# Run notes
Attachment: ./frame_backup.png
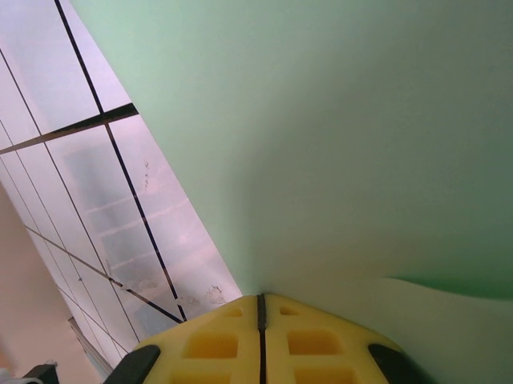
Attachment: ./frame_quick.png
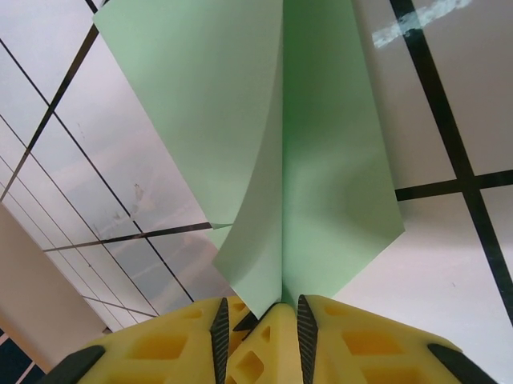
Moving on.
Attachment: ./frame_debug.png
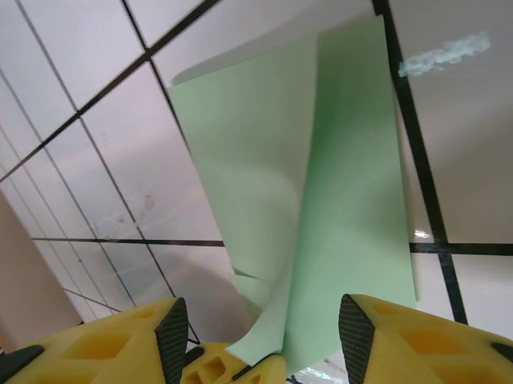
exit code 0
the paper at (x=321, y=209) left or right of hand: Right.
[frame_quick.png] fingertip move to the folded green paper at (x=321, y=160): Right 1.8 cm, up 3.8 cm, forward 2.5 cm.
